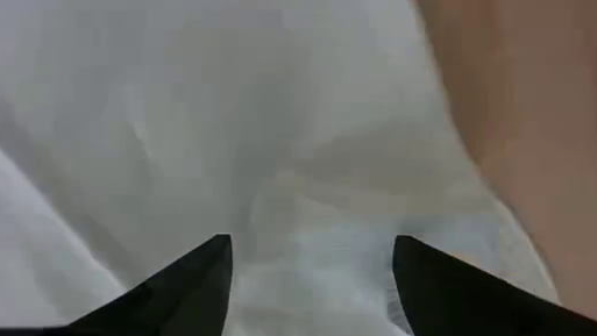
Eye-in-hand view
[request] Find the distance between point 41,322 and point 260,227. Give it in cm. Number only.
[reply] 7.4
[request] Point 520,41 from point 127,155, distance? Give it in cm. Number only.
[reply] 14.5
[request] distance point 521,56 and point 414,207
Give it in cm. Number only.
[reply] 7.0
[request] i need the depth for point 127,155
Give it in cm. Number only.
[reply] 10.9
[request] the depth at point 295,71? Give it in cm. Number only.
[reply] 12.1
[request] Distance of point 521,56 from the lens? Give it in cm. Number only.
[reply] 14.7
